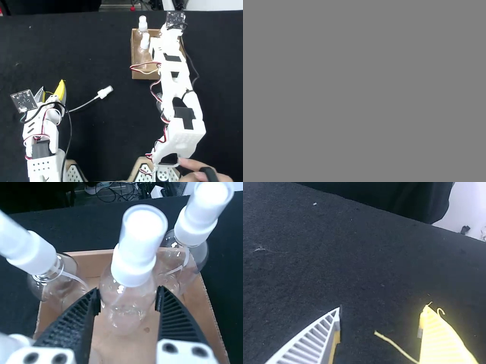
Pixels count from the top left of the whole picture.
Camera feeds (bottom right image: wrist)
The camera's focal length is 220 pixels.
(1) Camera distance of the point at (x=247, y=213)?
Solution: about 0.370 m
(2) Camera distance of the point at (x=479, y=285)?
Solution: about 0.360 m
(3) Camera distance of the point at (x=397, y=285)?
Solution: about 0.316 m
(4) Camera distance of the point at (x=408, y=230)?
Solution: about 0.443 m
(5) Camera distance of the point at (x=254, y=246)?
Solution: about 0.314 m
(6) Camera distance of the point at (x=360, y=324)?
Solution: about 0.249 m
